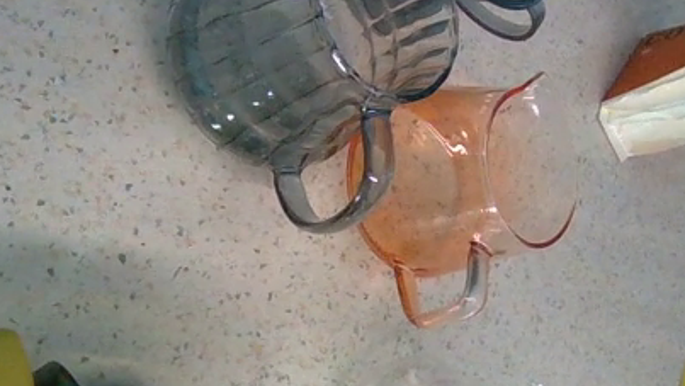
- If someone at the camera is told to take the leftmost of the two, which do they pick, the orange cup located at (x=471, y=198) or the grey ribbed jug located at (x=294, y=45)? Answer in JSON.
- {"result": "the grey ribbed jug"}
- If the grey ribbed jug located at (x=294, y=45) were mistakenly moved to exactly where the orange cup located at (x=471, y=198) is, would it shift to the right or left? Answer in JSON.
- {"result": "right"}
